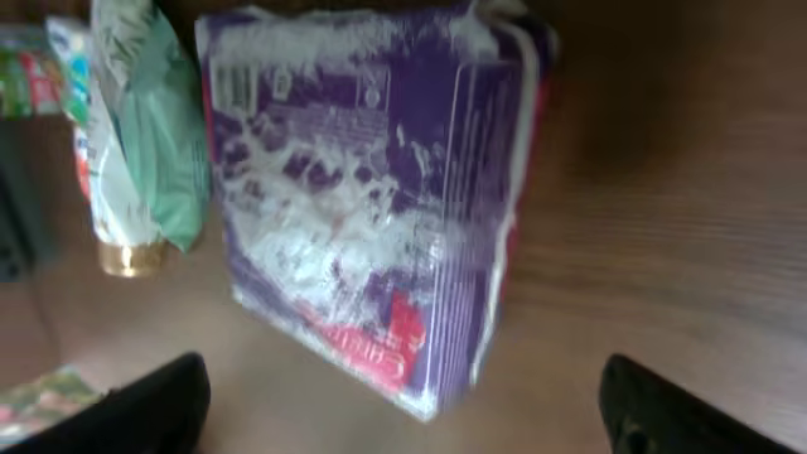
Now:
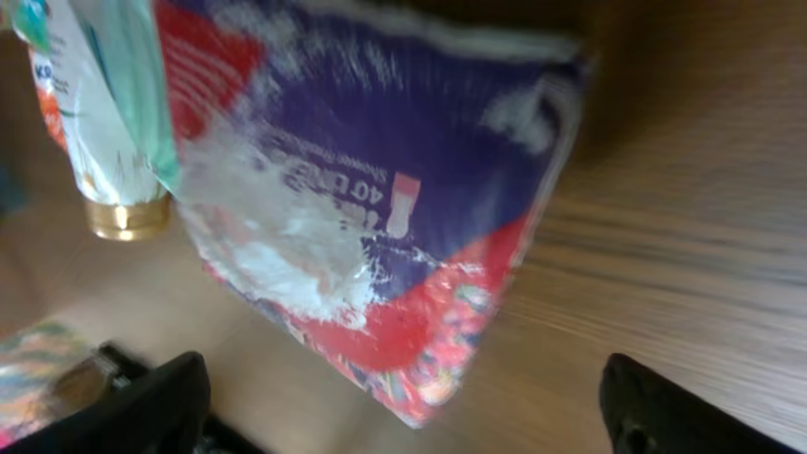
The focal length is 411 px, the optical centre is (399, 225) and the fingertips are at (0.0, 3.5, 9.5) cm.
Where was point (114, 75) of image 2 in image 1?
[127, 144]
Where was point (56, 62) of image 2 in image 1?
[89, 135]
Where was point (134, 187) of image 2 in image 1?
[138, 231]
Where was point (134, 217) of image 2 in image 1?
[137, 257]
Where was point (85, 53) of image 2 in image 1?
[110, 128]
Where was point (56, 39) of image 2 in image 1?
[92, 119]
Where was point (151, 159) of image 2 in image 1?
[151, 208]
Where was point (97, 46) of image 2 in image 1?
[118, 123]
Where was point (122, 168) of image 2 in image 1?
[130, 216]
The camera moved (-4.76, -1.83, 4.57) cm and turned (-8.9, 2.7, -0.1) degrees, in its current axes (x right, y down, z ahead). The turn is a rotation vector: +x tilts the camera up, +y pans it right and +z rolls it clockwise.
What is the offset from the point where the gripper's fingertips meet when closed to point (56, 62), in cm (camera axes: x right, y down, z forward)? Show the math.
Same point in image 1: (89, 135)
Lens distortion: small, but there's too little parallax to triangulate reliably
Depth ≈ 19.7 cm
Right of the camera ≈ -16.7 cm
Down from the camera ≈ -7.9 cm
From the fingertips = (right, down, depth) − fingertips = (-16.7, -7.9, 19.7) − (0.0, 3.5, 9.5) = (-16.7, -11.4, 10.2) cm
Would the fingertips close on that exact spot? no
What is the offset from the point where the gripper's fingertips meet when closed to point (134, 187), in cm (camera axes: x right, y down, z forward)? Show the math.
Same point in image 1: (138, 231)
Lens distortion: small
With the camera's turn undone = (138, 231) rotated by (8.9, -2.7, 0.1) degrees = (107, 165)
Parallax in x = 107 − 134 = -27 px
Pixels from centre = 107 − 399 = -292 px
Depth = (focal length × move right − pixels from centre × move ahead) / parallax = (411 × (-4.76) − (-292) × 4.57) / (-27) = (-1956.36 − (-1334.44)) / (-27) = -621.92 / (-27) = 23.0 cm
Right of the camera ≈ -15.0 cm
Down from the camera ≈ -2.2 cm
From the fingertips = (right, down, depth) − fingertips = (-15.0, -2.2, 23.0) − (0.0, 3.5, 9.5) = (-15.0, -5.7, 13.5) cm
Would the fingertips close on that exact spot? no
